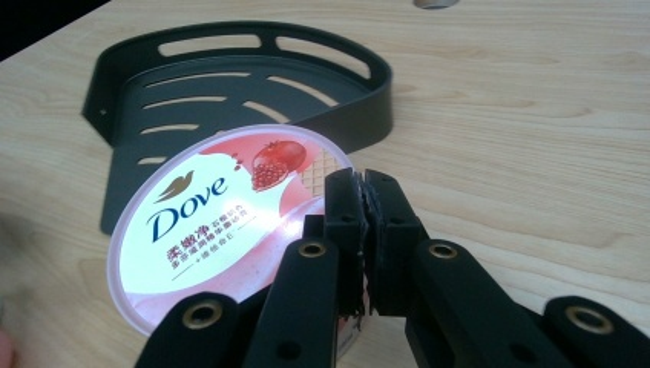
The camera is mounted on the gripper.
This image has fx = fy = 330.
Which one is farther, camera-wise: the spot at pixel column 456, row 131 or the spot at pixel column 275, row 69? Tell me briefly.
The spot at pixel column 275, row 69, it's more distant.
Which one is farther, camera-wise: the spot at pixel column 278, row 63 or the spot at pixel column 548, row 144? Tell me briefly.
That's the spot at pixel column 278, row 63.
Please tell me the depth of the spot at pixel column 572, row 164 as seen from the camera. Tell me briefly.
The spot at pixel column 572, row 164 sits about 7.8 in away.
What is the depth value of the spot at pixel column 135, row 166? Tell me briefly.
It's roughly 10.4 in from the lens.
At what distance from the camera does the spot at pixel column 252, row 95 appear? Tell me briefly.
Its depth is about 11.9 in.
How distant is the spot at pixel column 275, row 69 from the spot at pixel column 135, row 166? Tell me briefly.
Around 6.0 in.
